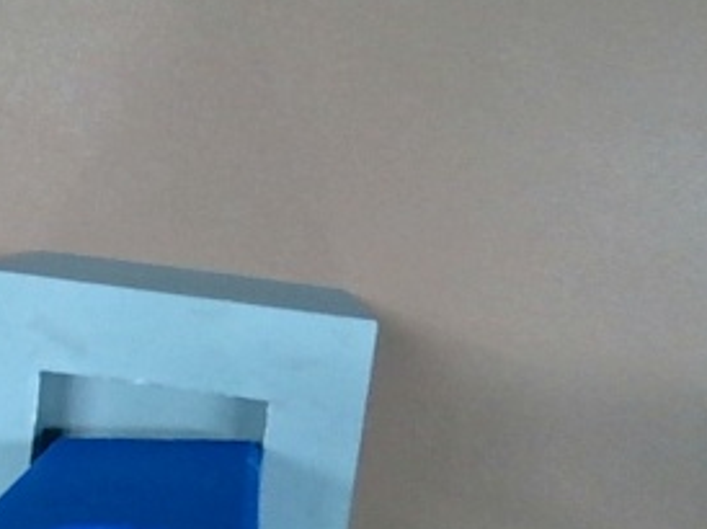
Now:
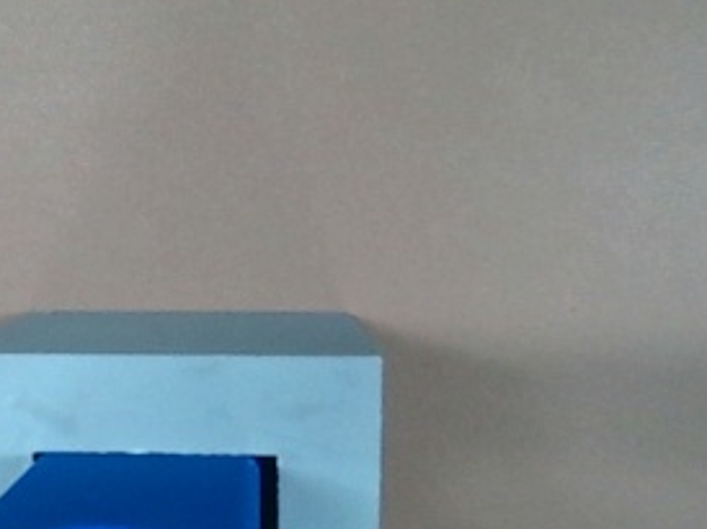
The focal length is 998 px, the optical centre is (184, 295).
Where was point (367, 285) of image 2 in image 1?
[365, 242]
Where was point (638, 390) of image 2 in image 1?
[615, 360]
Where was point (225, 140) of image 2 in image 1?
[240, 94]
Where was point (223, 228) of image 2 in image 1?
[231, 178]
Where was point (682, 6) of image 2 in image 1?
out of view
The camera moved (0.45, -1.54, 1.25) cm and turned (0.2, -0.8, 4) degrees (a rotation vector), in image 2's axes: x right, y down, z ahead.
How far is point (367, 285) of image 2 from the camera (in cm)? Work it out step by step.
In image 1: (365, 242)
Lens distortion: small
With the camera's turn undone = (365, 242) rotated by (-0.2, 0.8, -4) degrees = (375, 232)
Parallax in y = 232 - 285 = -53 px
Pixels from centre = 232 - 295 = -63 px
Depth = (focal length · move down - pixels from centre · move ahead) / parallax = (998 · (-1.54) - (-63) · 1.25) / (-53) = (-1536.92 - (-78.75)) / (-53) = -1458.17 / (-53) = 27.5 cm
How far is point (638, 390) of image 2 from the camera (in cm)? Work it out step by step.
In image 1: (615, 360)
Lens distortion: small
With the camera's turn undone = (615, 360) rotated by (-0.2, 0.8, -4) degrees = (635, 333)
Parallax in y = 333 - 390 = -57 px
Pixels from centre = 333 - 295 = 38 px
Depth = (focal length · move down - pixels from centre · move ahead) / parallax = (998 · (-1.54) - 38 · 1.25) / (-57) = (-1536.92 - 47.5) / (-57) = -1584.42 / (-57) = 27.8 cm
